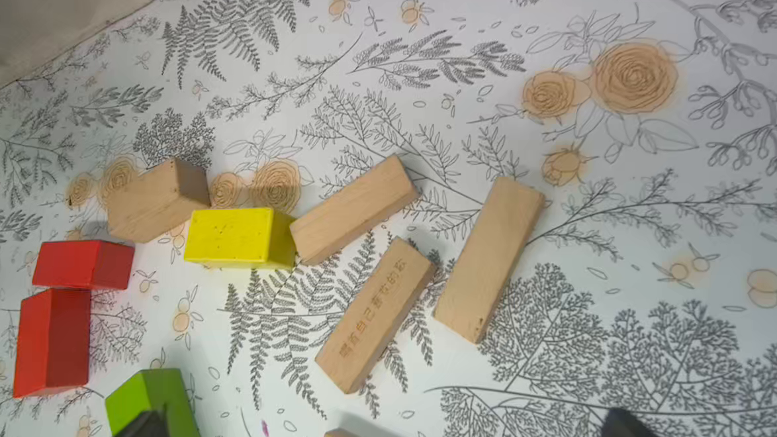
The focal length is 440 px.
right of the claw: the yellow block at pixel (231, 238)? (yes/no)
No.
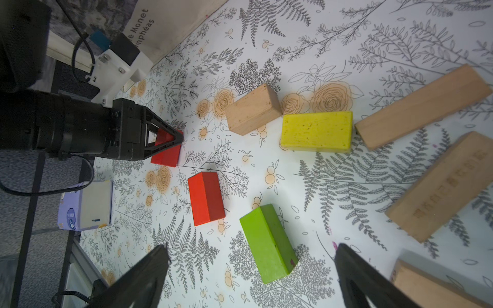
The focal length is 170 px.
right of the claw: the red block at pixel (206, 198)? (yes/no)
No.
